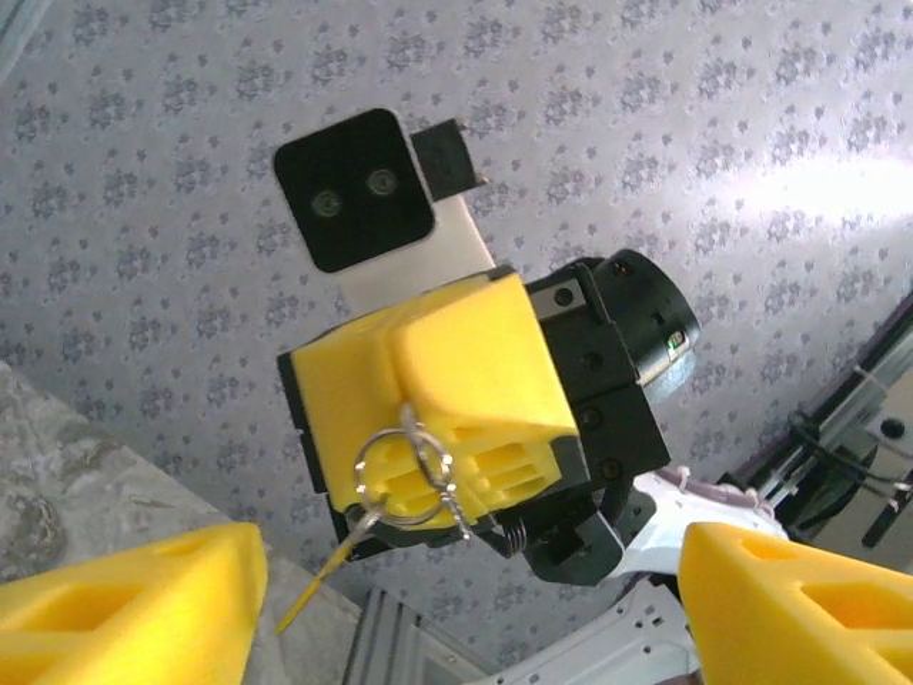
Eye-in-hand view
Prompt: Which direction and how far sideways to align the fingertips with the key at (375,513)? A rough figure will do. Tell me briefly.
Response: Approximately 2 centimetres left.

